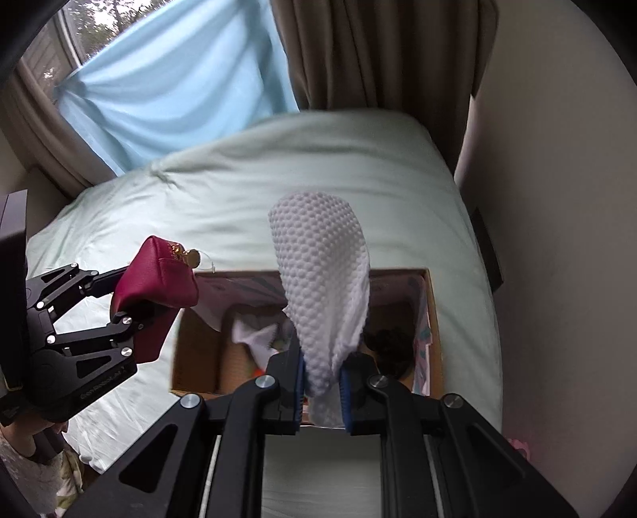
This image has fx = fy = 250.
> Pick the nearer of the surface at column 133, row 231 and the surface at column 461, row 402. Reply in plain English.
I'd say the surface at column 461, row 402.
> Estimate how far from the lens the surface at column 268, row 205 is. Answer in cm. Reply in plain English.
Somewhere near 47.0 cm.
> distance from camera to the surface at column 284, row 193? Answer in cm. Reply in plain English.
Depth: 47.6 cm.
